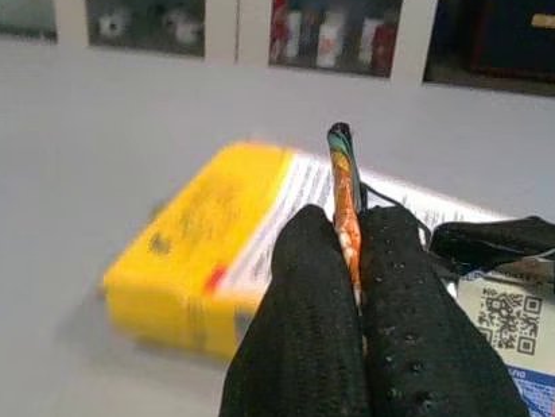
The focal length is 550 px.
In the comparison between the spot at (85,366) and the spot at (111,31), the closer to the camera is the spot at (85,366).
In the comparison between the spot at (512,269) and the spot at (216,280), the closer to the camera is the spot at (512,269).
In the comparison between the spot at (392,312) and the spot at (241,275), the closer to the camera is the spot at (392,312).
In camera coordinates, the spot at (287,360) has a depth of 6 centimeters.
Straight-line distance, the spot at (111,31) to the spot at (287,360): 114 centimeters.
